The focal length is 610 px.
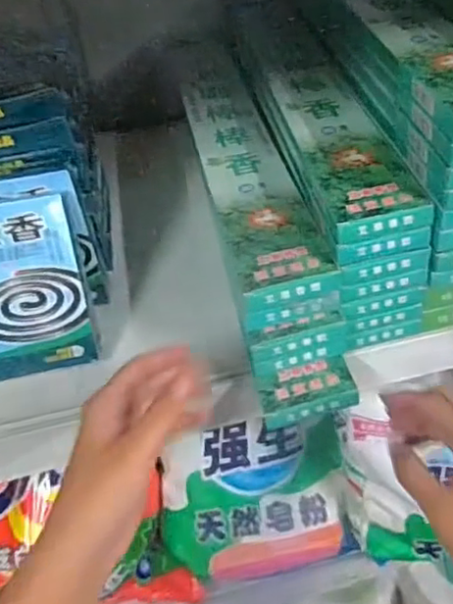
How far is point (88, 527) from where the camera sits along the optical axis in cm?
34.5

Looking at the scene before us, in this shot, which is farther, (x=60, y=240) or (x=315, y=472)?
(x=315, y=472)

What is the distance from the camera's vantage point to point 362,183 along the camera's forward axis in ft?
1.420

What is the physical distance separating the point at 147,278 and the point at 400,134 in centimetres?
27.2

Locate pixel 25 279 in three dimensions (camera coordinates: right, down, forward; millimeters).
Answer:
(-147, -21, 482)

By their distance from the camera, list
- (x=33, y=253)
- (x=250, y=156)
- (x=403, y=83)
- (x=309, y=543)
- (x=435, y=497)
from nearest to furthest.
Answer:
1. (x=435, y=497)
2. (x=403, y=83)
3. (x=33, y=253)
4. (x=250, y=156)
5. (x=309, y=543)

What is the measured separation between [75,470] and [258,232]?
0.674ft

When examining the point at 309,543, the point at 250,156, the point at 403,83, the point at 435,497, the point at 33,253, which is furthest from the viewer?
the point at 309,543

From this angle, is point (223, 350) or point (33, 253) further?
point (223, 350)

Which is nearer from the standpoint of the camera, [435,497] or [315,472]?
[435,497]

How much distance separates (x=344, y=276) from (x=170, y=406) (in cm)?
15.5

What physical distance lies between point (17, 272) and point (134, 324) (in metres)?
0.112

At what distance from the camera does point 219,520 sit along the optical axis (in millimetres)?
708

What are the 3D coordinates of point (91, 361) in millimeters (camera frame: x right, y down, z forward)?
(-102, 42, 511)

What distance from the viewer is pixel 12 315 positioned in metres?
0.490

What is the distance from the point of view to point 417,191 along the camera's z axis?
1.367ft

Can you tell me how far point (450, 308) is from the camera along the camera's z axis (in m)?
0.487

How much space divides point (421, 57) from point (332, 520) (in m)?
0.511

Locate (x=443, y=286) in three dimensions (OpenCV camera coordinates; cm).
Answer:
(17.2, -1.3, 46.5)

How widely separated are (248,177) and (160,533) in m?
0.425

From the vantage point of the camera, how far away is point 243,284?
0.426 m

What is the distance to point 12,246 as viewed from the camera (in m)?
0.473

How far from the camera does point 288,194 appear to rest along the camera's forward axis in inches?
19.47
